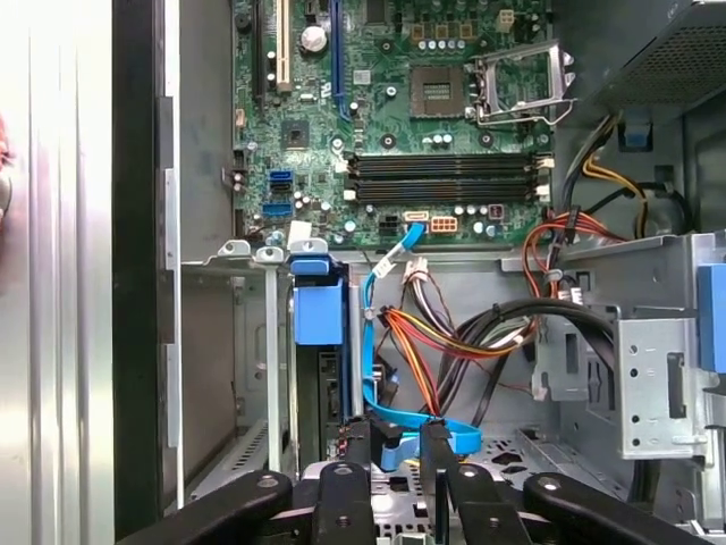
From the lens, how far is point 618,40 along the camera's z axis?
26.1 centimetres

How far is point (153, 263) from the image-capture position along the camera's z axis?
18.7cm

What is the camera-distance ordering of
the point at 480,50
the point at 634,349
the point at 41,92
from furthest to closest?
the point at 41,92 > the point at 480,50 > the point at 634,349

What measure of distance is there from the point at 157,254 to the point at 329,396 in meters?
0.097

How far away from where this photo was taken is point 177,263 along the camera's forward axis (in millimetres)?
193

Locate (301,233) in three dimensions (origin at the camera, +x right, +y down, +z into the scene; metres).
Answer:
(-0.040, -0.029, 0.292)

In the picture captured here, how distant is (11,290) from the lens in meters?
0.363

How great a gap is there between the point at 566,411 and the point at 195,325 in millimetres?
267

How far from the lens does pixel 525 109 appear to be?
32.5 centimetres

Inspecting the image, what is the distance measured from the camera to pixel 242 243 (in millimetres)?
201

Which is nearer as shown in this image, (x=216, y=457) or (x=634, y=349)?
(x=634, y=349)

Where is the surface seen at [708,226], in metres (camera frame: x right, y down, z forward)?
(0.251, -0.037, 0.322)

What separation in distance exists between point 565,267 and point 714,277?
0.128 meters

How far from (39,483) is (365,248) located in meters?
0.324

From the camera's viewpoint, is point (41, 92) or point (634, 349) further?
point (41, 92)

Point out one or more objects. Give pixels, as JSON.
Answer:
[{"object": "wires", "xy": [437, 342]}]

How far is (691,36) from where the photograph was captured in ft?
0.751

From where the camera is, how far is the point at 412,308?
13.64 inches
